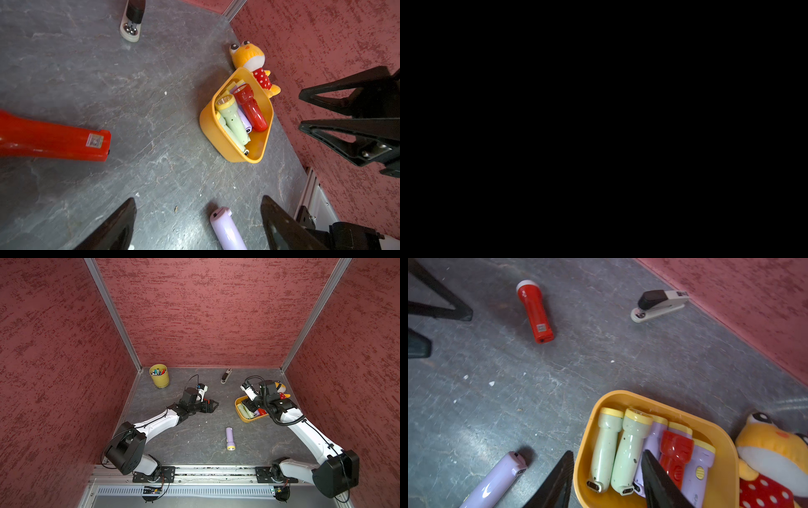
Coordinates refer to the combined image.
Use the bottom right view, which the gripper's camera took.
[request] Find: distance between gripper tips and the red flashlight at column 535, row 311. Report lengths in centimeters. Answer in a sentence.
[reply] The gap from the gripper tips to the red flashlight at column 535, row 311 is around 29.8 cm.
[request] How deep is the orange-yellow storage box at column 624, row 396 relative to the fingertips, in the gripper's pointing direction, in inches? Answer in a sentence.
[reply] The fingertips would draw even with the orange-yellow storage box at column 624, row 396 after a forward move of 5.4 in.
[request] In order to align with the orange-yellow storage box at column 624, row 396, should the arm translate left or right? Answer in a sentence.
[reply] The lateral correction needed for the orange-yellow storage box at column 624, row 396 is to the right.
